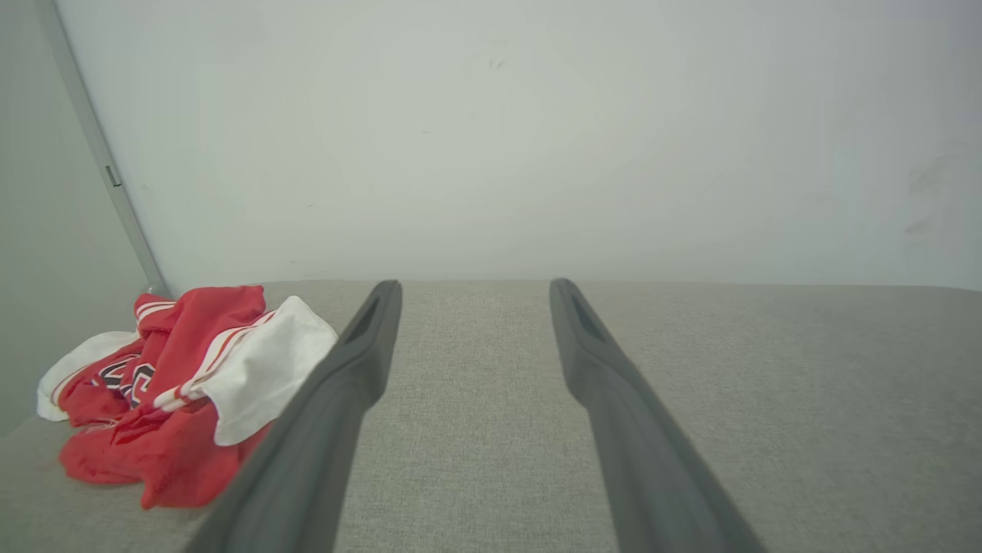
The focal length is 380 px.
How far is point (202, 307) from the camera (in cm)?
29.8
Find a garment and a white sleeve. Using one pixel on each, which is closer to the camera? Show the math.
Garment: at (226, 350), depth ≈ 26.0 cm
White sleeve: at (103, 342), depth ≈ 35.2 cm
Compare the depths: 26.0 < 35.2
Answer: garment
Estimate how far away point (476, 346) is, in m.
0.34
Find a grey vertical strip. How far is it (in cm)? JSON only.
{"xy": [113, 179], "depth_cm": 62.9}
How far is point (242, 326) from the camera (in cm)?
31.2
